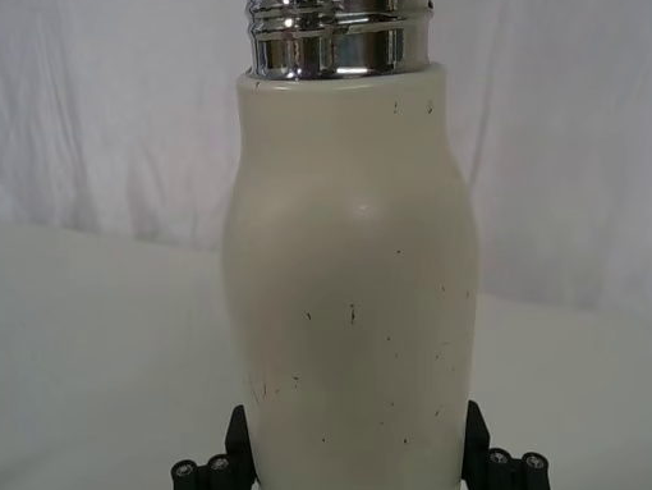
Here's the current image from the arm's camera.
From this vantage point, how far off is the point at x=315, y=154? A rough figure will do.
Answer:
11 centimetres
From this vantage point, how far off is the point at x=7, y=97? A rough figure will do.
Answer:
69 centimetres
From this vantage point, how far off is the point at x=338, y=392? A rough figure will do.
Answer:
13 centimetres
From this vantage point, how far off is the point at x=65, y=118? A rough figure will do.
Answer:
66 centimetres
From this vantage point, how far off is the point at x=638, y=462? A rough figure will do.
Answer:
28 centimetres
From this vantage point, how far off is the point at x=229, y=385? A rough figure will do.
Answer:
36 centimetres
